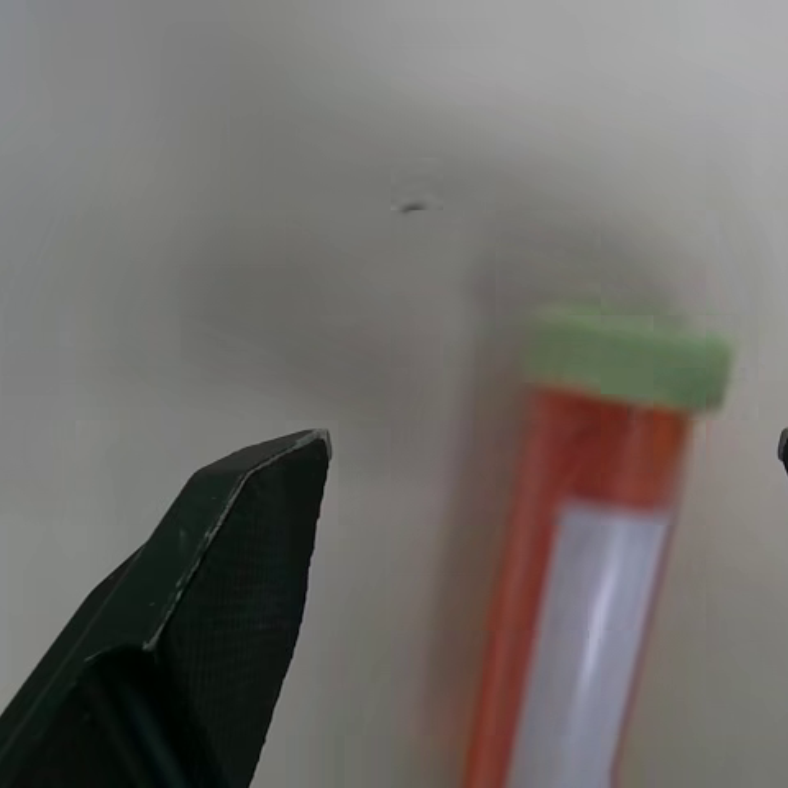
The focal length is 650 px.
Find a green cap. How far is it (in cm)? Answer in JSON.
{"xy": [639, 360], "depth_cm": 10.5}
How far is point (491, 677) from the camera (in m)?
0.117
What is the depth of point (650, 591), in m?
0.112
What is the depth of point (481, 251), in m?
0.120
